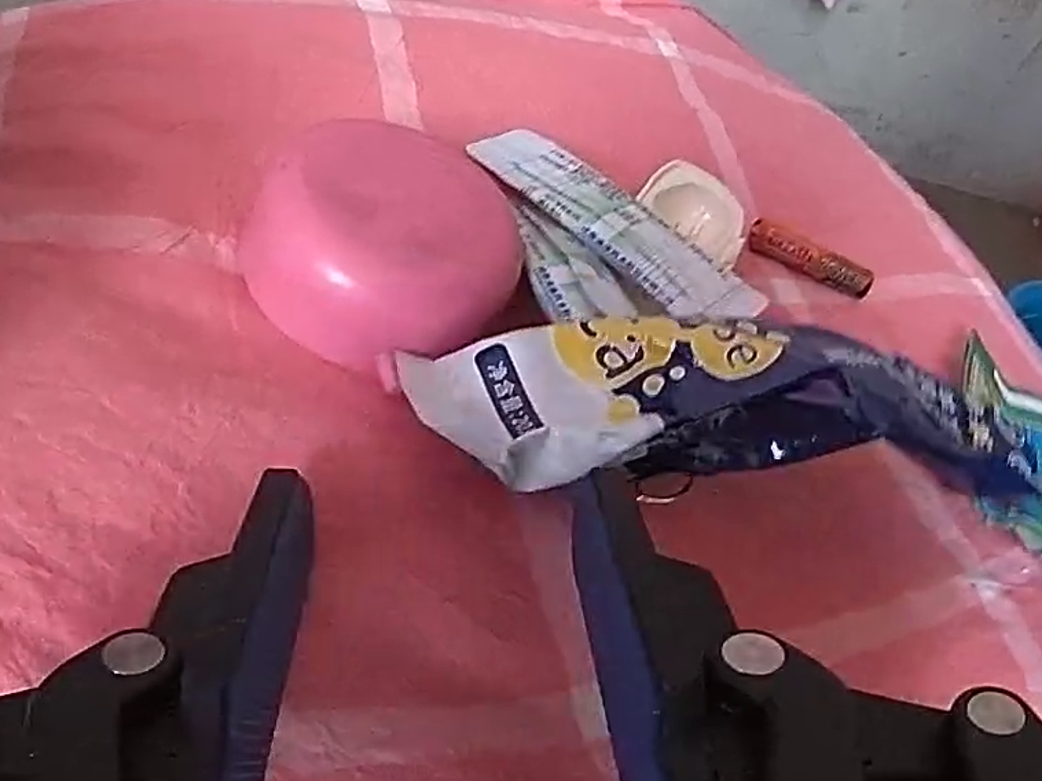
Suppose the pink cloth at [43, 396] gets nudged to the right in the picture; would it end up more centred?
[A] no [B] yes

[B] yes

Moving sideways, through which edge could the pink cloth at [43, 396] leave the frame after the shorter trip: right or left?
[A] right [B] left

[B] left

